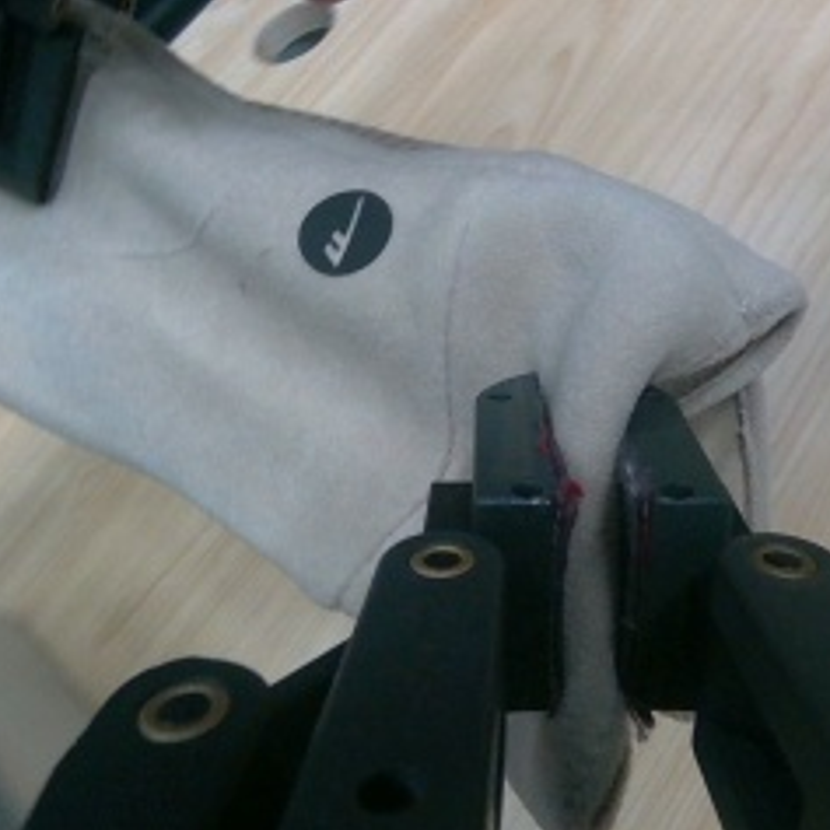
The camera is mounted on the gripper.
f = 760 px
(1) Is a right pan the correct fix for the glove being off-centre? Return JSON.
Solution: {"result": "no"}
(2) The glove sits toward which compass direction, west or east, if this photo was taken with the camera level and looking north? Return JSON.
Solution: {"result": "west"}
